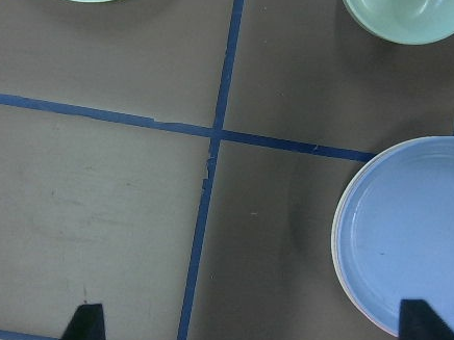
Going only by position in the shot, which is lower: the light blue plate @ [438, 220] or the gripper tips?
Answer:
the gripper tips
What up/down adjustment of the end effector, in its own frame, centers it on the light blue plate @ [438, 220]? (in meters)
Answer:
0.062 meters down
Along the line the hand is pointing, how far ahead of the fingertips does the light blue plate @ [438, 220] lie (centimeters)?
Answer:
32.7 centimeters
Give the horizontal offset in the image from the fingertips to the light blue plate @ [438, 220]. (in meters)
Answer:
0.216 meters right
